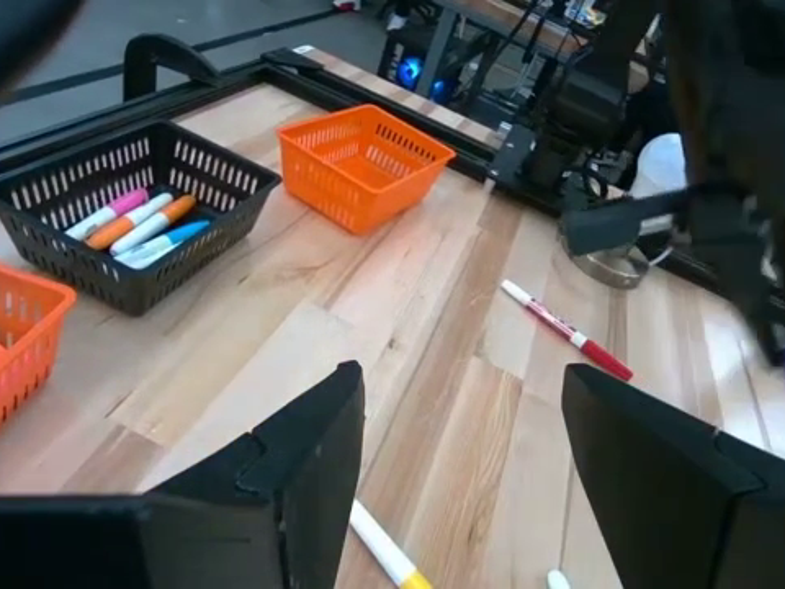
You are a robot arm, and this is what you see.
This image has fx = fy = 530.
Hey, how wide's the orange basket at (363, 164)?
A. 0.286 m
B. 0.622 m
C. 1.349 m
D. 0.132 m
D
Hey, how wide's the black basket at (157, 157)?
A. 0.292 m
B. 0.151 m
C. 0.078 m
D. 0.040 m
B
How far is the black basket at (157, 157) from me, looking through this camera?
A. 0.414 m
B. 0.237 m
A
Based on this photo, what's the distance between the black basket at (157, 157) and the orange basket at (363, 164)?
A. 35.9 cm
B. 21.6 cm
B
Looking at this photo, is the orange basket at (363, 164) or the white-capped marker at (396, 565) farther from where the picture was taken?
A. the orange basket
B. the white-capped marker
A
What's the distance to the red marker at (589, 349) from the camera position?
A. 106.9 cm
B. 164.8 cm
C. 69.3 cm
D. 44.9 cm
D
